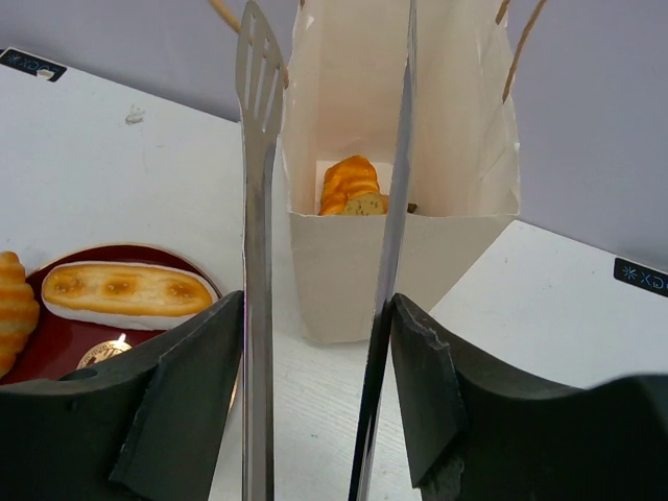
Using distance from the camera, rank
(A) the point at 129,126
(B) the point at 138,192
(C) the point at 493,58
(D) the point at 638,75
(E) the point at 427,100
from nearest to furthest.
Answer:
(C) the point at 493,58 → (D) the point at 638,75 → (E) the point at 427,100 → (B) the point at 138,192 → (A) the point at 129,126

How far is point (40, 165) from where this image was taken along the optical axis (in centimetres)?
57.3

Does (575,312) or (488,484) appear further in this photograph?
(575,312)

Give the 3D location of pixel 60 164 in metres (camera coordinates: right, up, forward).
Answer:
(-0.390, 0.131, 0.575)

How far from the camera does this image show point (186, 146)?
595 millimetres

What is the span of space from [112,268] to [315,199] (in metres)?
0.26

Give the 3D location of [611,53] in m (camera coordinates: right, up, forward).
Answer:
(0.240, 0.176, 0.351)

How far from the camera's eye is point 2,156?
577 mm

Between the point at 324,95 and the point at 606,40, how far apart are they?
0.28m

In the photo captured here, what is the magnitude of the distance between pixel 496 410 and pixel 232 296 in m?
0.10

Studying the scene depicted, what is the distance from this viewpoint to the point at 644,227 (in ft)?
1.64

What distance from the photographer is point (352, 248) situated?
0.808 feet

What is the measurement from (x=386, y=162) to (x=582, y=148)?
0.23m

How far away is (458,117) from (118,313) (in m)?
0.40

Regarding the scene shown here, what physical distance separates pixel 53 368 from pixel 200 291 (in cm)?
18.8

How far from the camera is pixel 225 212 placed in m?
0.55

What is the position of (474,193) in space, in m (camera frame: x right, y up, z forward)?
(0.103, 0.046, 0.300)

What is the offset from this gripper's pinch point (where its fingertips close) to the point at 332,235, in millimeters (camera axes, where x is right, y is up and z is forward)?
(5, 28, 79)

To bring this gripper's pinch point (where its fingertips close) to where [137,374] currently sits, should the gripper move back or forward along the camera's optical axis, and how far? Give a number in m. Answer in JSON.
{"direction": "back", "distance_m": 0.076}

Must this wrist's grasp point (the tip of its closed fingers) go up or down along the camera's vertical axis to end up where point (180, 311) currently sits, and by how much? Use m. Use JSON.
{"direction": "down", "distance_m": 0.044}

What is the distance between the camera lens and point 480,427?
6.0 centimetres

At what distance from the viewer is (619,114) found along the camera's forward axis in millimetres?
393

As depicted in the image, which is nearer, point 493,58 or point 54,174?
point 493,58

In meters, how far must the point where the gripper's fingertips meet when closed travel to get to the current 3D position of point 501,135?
0.18

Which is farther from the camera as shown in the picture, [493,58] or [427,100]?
[427,100]

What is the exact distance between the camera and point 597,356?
492 millimetres

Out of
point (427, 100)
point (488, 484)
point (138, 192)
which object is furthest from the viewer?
point (138, 192)
